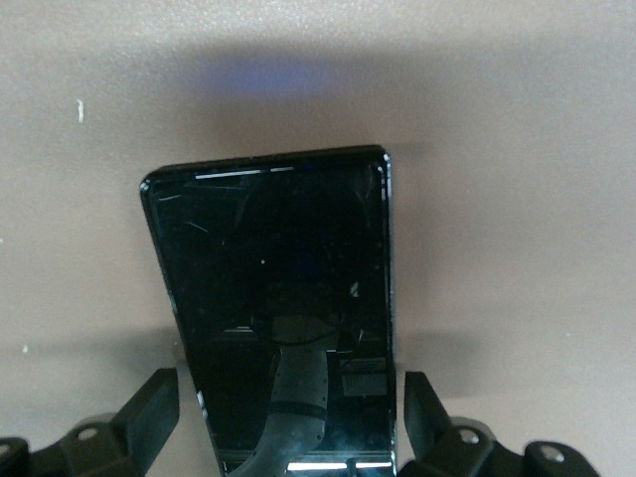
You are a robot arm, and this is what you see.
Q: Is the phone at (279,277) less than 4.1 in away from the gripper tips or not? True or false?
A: true
